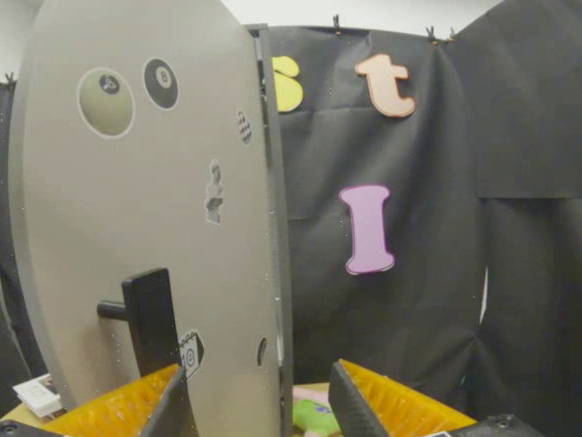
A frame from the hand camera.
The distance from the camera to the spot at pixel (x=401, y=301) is 960 mm.
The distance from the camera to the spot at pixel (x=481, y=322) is 996 mm.
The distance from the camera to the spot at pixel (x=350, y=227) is 962 mm.
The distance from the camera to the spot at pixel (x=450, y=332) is 968 mm.
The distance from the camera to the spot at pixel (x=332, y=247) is 956 mm.
